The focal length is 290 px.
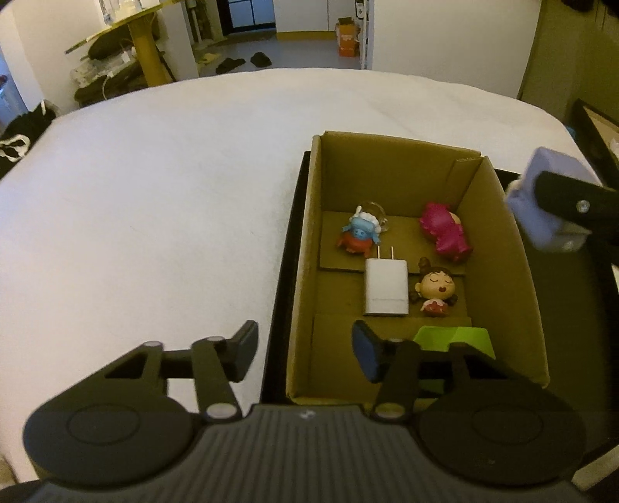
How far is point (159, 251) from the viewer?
27.6 centimetres

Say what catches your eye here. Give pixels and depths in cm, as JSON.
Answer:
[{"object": "brown cardboard box", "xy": [305, 271], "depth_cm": 15.4}, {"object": "white bed", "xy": [154, 201], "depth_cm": 31.9}, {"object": "sleeping girl figurine", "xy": [435, 290], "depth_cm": 20.1}, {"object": "white charger", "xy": [385, 288], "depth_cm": 20.9}, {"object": "pink toy", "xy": [446, 231], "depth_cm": 22.2}]

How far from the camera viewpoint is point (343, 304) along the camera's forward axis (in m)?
0.221

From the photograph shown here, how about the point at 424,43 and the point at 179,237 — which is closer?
the point at 179,237

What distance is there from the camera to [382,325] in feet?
0.682

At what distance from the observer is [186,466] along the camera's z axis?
0.040 meters

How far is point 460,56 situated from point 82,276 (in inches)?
64.53

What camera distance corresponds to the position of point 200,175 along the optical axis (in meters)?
0.337

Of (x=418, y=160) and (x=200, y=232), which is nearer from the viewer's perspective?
(x=418, y=160)

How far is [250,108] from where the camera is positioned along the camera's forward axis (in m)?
0.426

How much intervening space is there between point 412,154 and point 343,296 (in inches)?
4.94

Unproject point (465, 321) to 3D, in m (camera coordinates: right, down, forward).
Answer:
(0.129, 0.051, 0.203)

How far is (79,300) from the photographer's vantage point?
0.816 ft

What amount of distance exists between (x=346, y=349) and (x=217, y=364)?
0.137 m

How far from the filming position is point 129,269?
0.266 metres

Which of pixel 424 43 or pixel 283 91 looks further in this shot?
pixel 424 43

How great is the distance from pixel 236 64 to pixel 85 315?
6.443 ft

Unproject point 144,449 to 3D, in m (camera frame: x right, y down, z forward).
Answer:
(-0.032, 0.038, 0.042)
